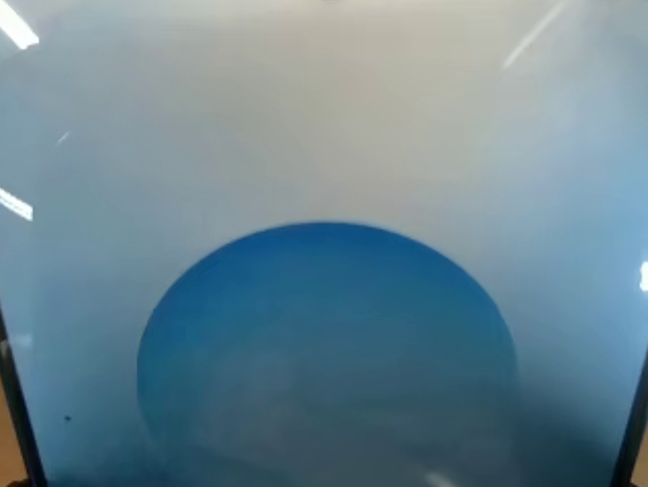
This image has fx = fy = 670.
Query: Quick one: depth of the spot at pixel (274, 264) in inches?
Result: 2.9 in
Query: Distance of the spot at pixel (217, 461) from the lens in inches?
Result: 3.2 in
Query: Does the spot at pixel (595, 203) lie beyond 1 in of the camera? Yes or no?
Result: yes
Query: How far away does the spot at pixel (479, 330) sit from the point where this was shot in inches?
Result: 2.9 in
